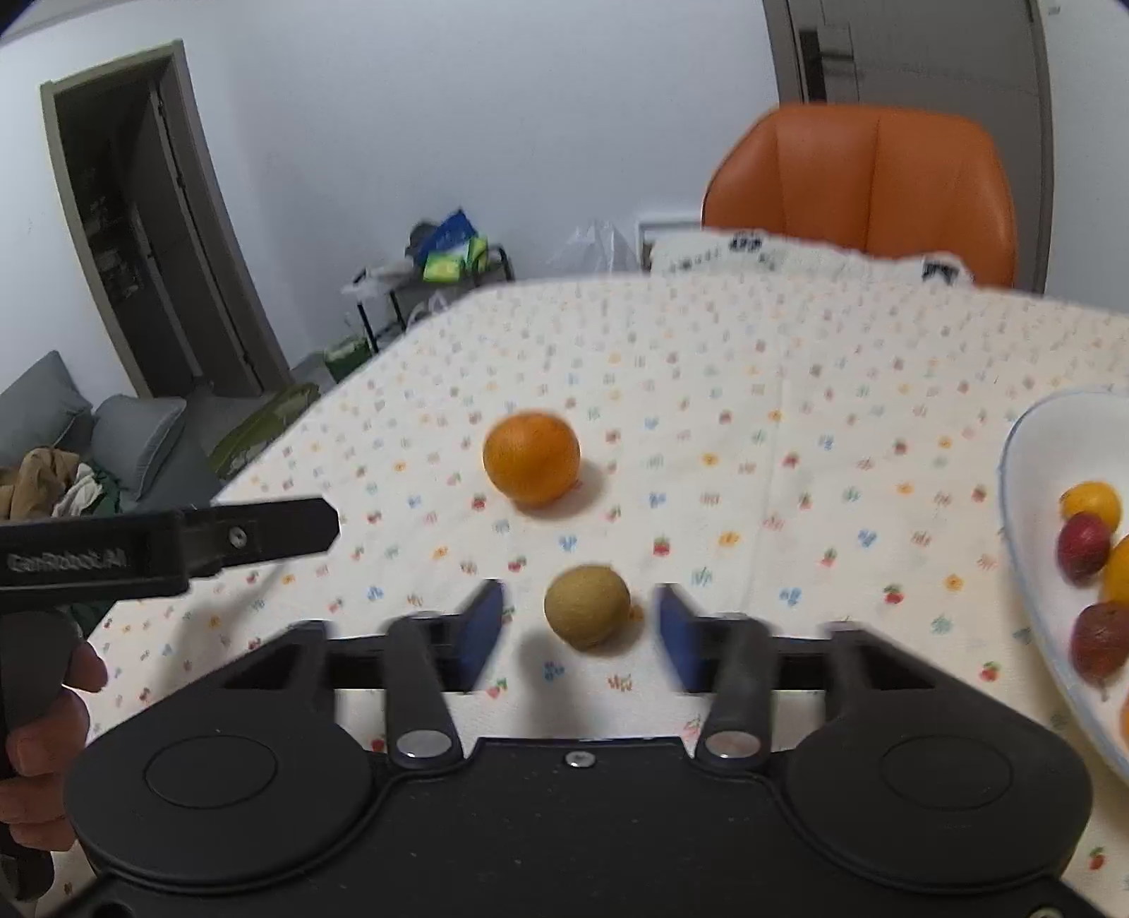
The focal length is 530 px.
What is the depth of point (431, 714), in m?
0.063
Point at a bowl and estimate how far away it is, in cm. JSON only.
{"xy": [1029, 452], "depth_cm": 14.6}
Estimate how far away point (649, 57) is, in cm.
123.1
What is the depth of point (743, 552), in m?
0.188
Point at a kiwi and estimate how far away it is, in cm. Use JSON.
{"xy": [587, 606], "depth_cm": 16.0}
